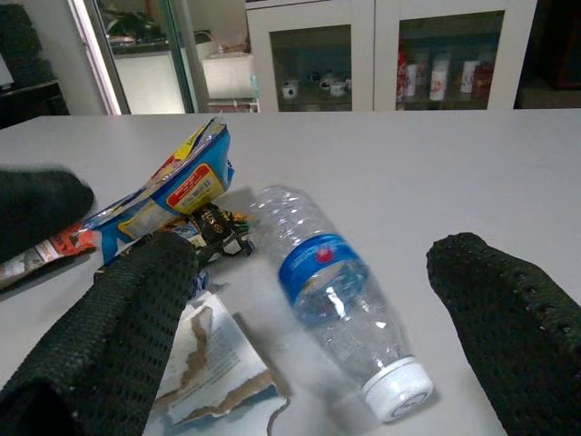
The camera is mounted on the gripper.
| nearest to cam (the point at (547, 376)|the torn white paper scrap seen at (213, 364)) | The point at (547, 376) |
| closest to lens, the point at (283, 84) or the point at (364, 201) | The point at (364, 201) |
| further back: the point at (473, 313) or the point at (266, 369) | The point at (266, 369) |
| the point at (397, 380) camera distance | 16 centimeters |
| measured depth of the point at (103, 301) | 6 centimeters |
